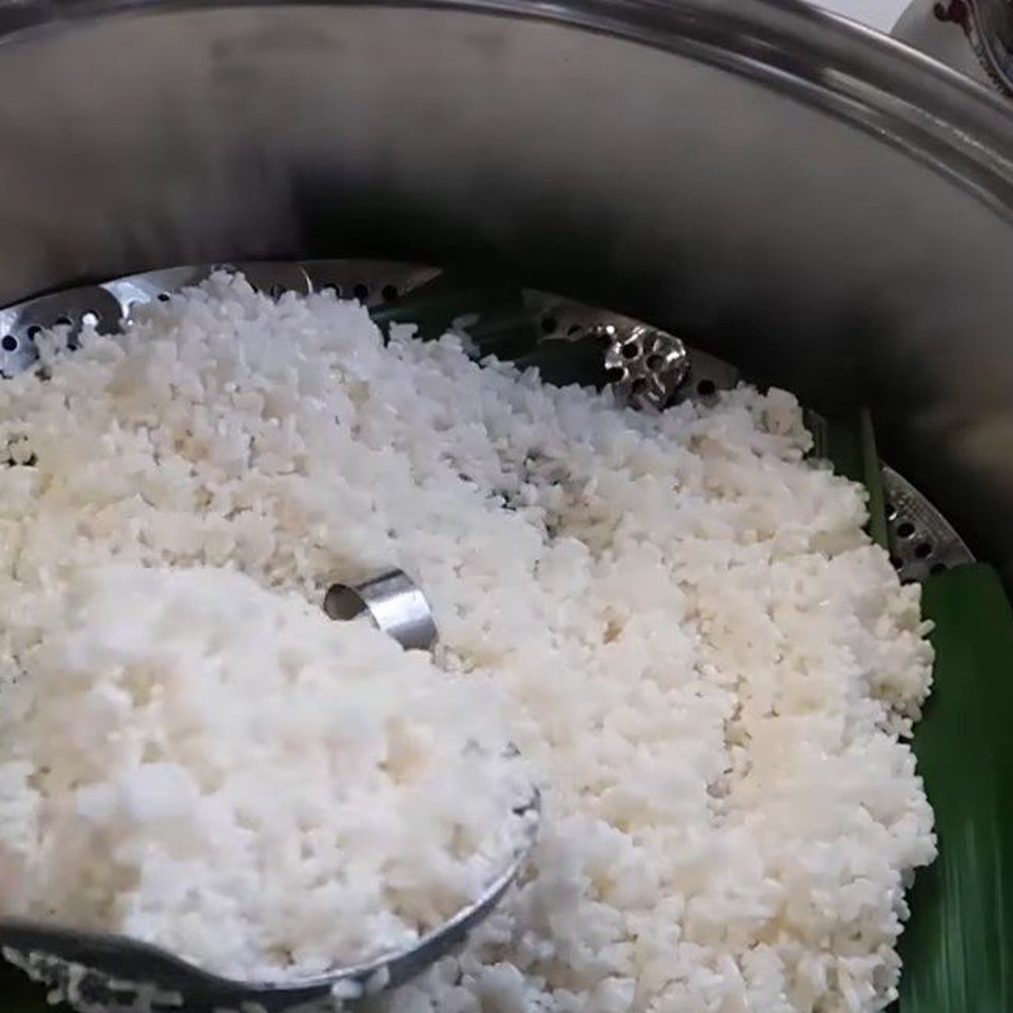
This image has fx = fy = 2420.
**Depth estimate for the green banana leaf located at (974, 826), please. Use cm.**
Its depth is about 45.6 centimetres.

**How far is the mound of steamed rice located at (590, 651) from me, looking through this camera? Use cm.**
46.9 centimetres, roughly.

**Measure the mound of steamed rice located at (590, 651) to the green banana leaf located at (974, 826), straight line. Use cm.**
Best guess: 8.0 centimetres.

